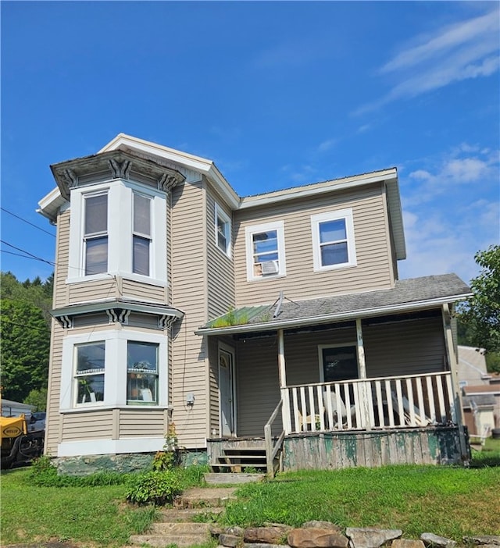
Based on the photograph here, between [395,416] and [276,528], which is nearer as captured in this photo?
[276,528]

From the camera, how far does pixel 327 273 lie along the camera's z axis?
1477 cm

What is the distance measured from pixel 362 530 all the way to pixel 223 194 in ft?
32.5

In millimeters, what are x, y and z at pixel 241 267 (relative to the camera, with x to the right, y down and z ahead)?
(-229, -185, 15695)

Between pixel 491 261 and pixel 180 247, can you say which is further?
pixel 180 247

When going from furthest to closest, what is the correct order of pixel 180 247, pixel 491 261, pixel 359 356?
pixel 180 247, pixel 359 356, pixel 491 261

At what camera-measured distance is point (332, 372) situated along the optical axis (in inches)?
561

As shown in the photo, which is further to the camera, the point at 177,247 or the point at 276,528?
the point at 177,247

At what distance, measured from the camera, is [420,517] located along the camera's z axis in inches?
280

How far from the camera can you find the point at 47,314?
50375mm

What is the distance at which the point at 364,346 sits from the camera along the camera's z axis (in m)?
14.1

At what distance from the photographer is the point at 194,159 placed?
13.9 m

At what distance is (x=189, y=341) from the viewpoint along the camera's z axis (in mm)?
13102

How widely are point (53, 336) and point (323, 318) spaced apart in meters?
6.52

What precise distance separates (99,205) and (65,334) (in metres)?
3.13

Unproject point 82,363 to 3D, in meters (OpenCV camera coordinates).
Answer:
(-3.71, 1.98, 12.46)

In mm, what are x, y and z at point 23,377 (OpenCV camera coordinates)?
(-16173, 7402, 40250)

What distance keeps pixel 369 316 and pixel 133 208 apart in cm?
599

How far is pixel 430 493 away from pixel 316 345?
22.5 ft

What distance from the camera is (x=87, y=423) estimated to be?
39.1 ft

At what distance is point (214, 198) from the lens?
14766 millimetres

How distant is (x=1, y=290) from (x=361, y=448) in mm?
48898

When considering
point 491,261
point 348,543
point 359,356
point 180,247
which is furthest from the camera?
point 180,247
